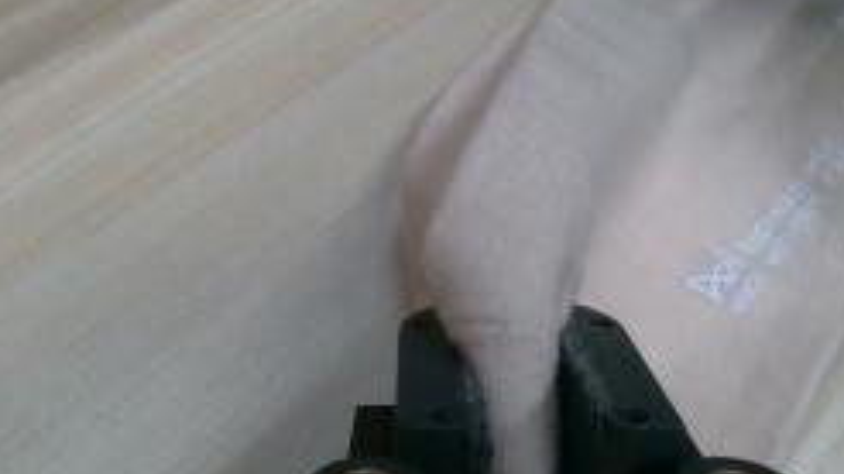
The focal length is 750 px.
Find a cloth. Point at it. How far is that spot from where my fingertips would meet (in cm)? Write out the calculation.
Where the fingertips would meet: at (502, 368), depth ≈ 11.4 cm
Cloth: at (684, 149), depth ≈ 13.1 cm
Forward = object depth - fingertip depth = 13.1 - 11.4 = 1.7 cm
Right of the fingertips ≈ 3.4 cm
Down from the fingertips ≈ -3.7 cm
Straight-line distance = √(forward² + right² + down²) = √(1.7² + 3.4² + (-3.7)²) = 5.3 cm
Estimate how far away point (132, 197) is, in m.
0.124
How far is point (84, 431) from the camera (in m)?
0.108
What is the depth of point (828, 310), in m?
0.124
